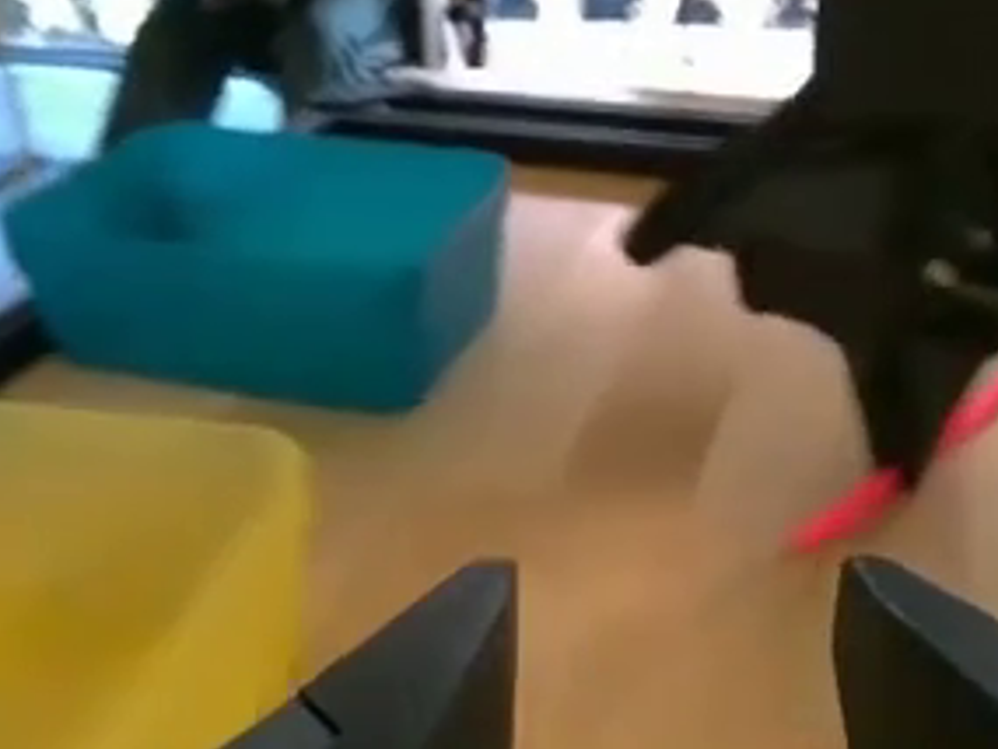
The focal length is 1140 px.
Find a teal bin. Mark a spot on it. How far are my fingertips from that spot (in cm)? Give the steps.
Where the fingertips would meet: at (683, 624), depth ≈ 11.0 cm
Teal bin: at (253, 260), depth ≈ 43.9 cm
Forward = object depth - fingertip depth = 43.9 - 11.0 = 32.9 cm
Right of the fingertips ≈ -13.6 cm
Down from the fingertips ≈ -8.3 cm
Straight-line distance = sqrt(forward^2 + right^2 + down^2) = sqrt(32.9^2 + (-13.6)^2 + (-8.3)^2) = 36.6 cm
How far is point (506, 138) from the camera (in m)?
0.687
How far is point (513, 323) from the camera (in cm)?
51.9
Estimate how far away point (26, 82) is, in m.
3.545
